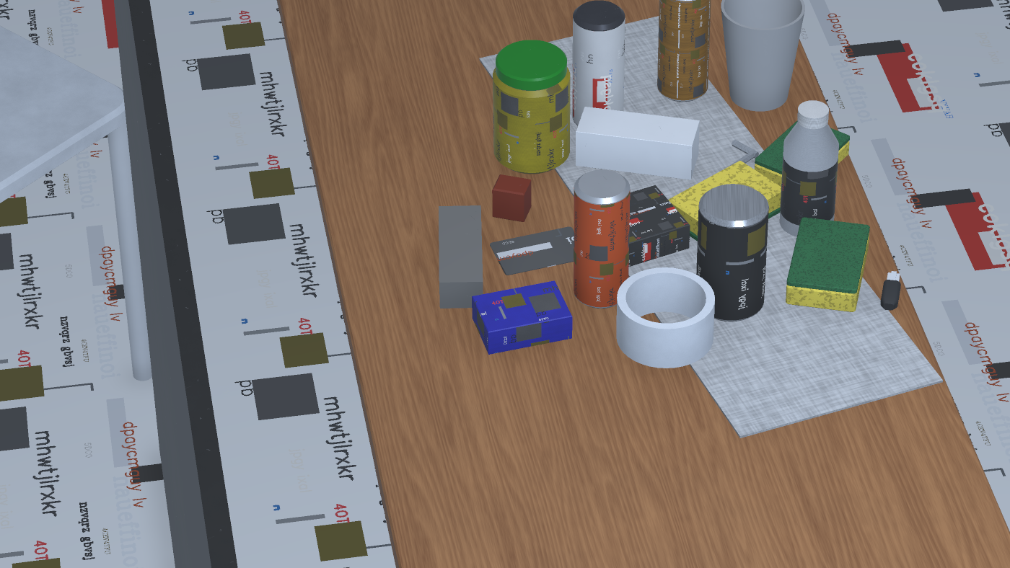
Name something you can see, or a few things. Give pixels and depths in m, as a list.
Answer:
- cup (761,50): 3.354 m
- can (734,249): 3.081 m

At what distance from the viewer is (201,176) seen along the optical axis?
15.868ft

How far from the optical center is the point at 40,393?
4.456 meters

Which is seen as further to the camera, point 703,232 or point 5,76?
point 5,76

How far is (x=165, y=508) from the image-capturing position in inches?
168.22

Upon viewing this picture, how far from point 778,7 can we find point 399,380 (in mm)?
630

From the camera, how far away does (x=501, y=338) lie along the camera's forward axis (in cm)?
310.2

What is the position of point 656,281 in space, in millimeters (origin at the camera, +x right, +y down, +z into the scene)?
(145, -2, 3130)

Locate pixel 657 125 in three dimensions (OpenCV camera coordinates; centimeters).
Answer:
(15.5, -16.0, 331.8)

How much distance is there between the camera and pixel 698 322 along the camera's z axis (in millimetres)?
3067

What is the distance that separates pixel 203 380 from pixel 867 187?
225.5 cm

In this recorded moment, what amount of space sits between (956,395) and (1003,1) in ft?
3.181

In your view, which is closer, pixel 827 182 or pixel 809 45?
pixel 827 182

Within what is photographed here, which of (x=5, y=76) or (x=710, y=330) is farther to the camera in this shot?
(x=5, y=76)

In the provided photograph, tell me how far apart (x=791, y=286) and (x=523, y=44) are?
0.386 meters

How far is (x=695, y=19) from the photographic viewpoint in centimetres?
335.7

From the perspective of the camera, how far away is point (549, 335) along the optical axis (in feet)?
10.225

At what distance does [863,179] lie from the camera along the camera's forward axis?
481.3cm
